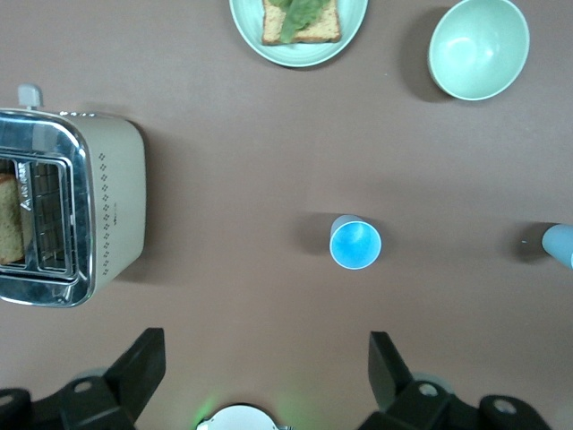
Query: How far ahead along the tool axis is the blue cup at pixel (354,241) from the TCP in mm?
Result: 425mm
Query: In the eye-in-hand camera, how far vertically is the toaster at pixel (76,163) from the gripper's approach line in mm?
Result: 106mm up
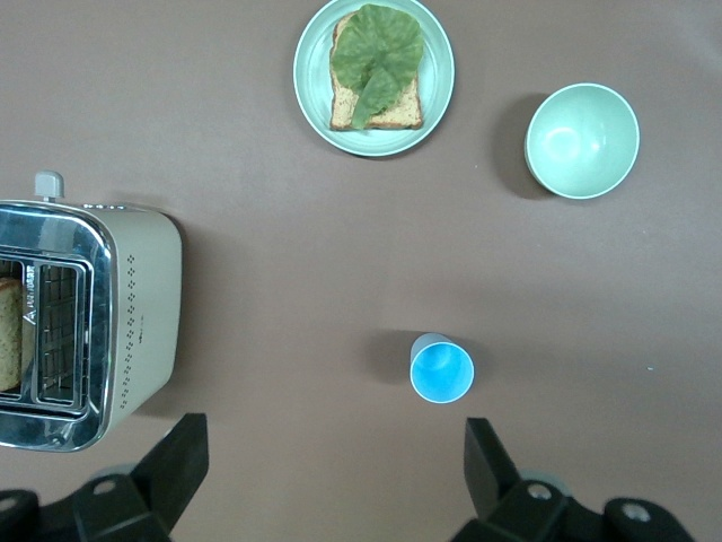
Query: How far ahead along the tool axis is the toaster at pixel (91,271) from the TCP in mm?
Result: 254mm
Query: In the eye-in-hand camera, how far vertically is the toaster at pixel (91,271) from the gripper's approach line in mm?
Result: 44mm up
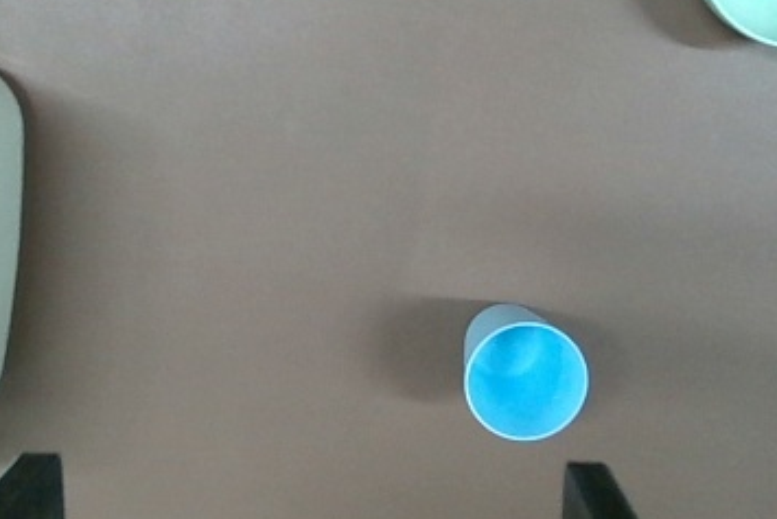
Query: How far ahead along the tool axis is the cup at pixel (524,368) from the TCP in mm?
Result: 420mm
